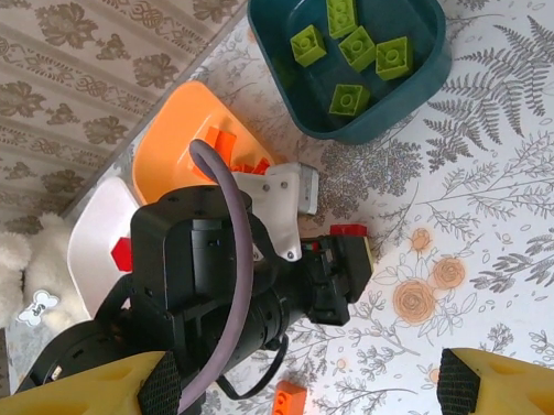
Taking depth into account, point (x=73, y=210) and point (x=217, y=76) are 15.2 inches apart.
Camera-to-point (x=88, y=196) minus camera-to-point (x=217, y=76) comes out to 6.3 inches.
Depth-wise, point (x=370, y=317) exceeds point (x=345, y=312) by 2.9 inches.
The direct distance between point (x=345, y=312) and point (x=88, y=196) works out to 23.2 inches.
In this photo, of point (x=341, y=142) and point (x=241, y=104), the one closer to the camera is point (x=341, y=142).
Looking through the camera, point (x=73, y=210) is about 31.2 inches away.
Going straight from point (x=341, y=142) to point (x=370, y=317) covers 6.8 inches.
